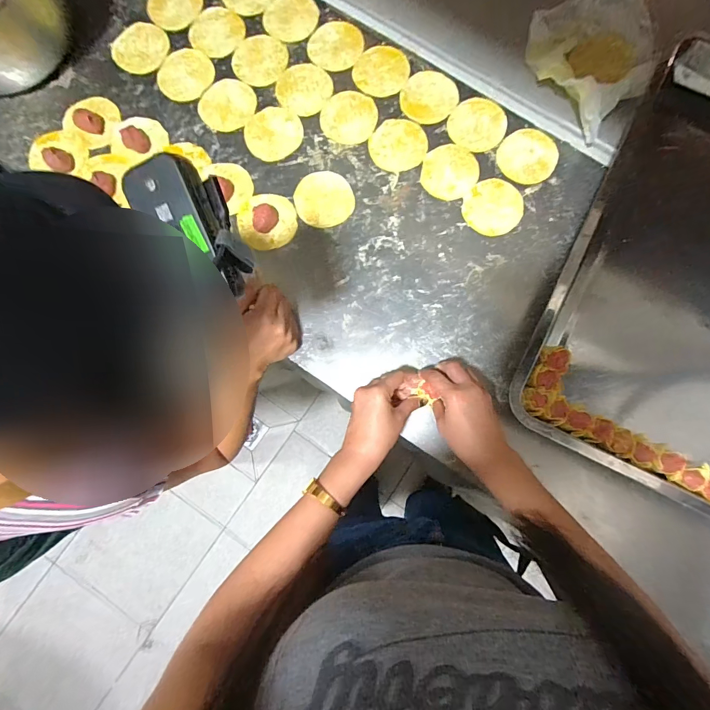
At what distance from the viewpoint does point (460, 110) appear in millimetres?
570

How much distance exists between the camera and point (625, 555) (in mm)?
452

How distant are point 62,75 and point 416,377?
0.70 m

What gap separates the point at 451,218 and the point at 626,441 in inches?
14.45

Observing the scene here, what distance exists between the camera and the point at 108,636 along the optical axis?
4.287 ft

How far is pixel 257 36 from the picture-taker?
1.990ft

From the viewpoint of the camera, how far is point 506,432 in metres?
0.49

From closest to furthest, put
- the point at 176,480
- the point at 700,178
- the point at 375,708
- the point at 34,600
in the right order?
the point at 375,708 < the point at 176,480 < the point at 700,178 < the point at 34,600

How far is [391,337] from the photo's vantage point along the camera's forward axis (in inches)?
20.38

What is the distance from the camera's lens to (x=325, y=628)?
0.19 metres

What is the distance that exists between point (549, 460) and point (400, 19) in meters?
0.70

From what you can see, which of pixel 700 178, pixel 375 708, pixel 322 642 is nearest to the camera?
pixel 375 708

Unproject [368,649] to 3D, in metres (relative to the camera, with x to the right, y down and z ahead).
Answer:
(0.006, 0.138, 0.173)

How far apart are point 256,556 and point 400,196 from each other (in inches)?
19.11

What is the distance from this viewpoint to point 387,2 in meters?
0.62

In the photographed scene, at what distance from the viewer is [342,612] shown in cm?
19.4

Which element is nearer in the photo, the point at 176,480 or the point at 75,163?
the point at 176,480

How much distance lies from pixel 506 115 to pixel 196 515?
1349 mm

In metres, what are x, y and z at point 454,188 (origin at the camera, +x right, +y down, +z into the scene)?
(0.144, -0.238, 0.549)

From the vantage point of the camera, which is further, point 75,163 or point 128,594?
point 128,594

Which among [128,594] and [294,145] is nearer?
[294,145]

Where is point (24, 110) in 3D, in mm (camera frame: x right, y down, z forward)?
(-482, -357, 596)

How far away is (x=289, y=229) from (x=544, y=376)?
396 millimetres
